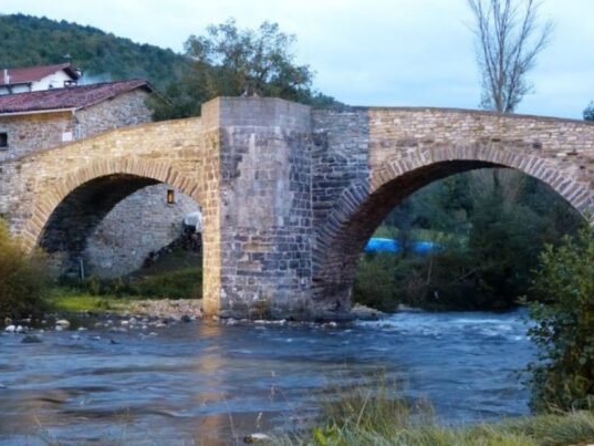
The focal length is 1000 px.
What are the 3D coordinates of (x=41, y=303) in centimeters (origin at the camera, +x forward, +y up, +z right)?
(1738, -142, -449)

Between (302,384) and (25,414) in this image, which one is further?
(302,384)

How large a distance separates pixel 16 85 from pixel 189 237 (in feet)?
56.8

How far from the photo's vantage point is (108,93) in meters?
26.3

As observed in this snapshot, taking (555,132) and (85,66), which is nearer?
(555,132)

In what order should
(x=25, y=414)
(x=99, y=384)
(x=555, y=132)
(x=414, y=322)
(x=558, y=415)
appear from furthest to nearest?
(x=414, y=322), (x=555, y=132), (x=99, y=384), (x=25, y=414), (x=558, y=415)

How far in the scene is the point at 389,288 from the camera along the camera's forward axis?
24.3 metres

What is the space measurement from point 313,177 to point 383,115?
174cm

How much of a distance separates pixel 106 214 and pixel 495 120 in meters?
10.3

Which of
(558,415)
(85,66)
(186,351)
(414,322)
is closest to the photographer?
(558,415)

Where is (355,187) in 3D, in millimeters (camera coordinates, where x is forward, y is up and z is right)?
(17938, 633, 1046)

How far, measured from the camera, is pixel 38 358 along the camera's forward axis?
37.6ft

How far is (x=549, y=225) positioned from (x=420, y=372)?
1534 cm

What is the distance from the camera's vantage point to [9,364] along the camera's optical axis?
10.8 metres

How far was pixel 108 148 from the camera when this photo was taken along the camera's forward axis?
20196mm

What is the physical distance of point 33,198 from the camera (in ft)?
70.3

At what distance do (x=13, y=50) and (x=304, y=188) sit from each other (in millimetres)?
40458

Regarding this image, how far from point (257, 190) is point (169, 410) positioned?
9.79m

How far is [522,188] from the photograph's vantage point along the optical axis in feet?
90.1

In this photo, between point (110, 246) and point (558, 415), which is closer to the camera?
point (558, 415)

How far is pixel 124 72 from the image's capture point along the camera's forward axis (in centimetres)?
5343

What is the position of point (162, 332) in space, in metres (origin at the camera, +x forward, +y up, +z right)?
(15.24, -1.68, -2.07)

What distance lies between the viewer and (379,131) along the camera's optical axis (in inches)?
693
